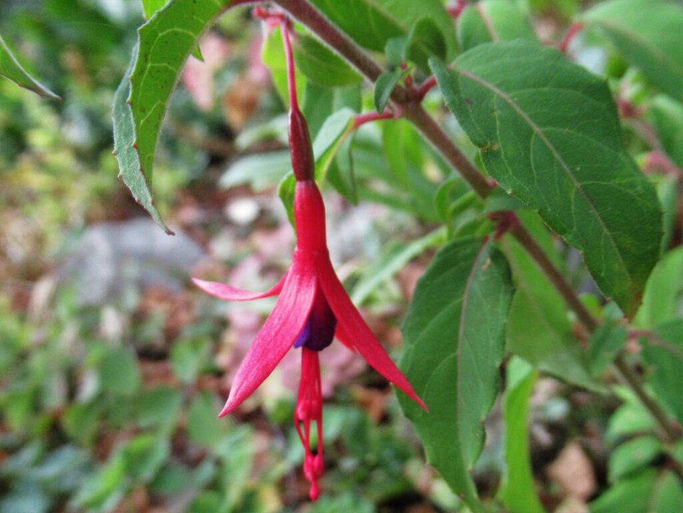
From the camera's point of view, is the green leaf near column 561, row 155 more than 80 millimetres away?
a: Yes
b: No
a
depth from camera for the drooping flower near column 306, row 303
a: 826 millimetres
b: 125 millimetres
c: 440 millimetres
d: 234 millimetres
b
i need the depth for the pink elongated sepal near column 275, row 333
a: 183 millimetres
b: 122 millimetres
b
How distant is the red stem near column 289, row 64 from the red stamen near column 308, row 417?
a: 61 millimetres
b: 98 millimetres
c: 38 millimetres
a
